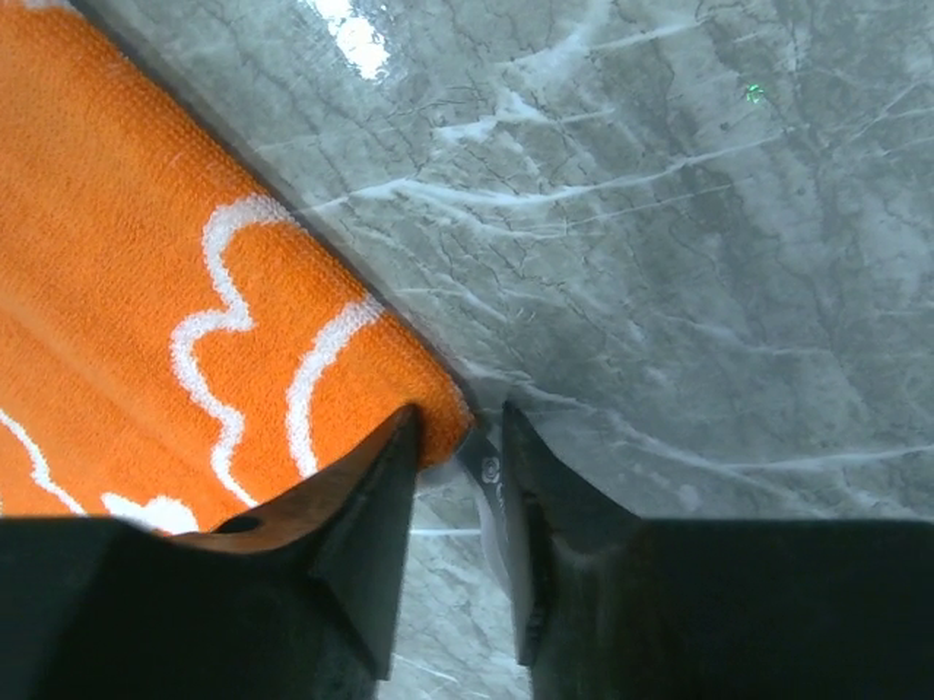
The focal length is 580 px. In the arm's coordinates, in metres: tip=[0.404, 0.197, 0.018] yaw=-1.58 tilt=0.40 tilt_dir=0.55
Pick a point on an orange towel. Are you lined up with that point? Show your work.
Orange towel: pixel (196, 358)
Spot straight below the gripper: (458, 418)
Error right in the picture ≈ -0.073 m
Error up in the picture ≈ 0.010 m
Picture right, in the arm's axes = (cos(yaw), sin(yaw)) = (cos(-1.58), sin(-1.58)) = (-0.009, -1.000)
Picture up, in the arm's axes = (-sin(yaw), cos(yaw)) = (1.000, -0.009)
Move = error right * picture right + error up * picture up = -0.073 * (-0.009, -1.000) + 0.010 * (1.000, -0.009) = (0.011, 0.073) m
New position = tip + move = (0.404, 0.197) + (0.011, 0.073) = (0.415, 0.270) m
Length of the move = sqrt(0.011^2 + 0.073^2) = 0.074 m
Lined up (within 0.02 m)? 0.074 >= 0.02, so no
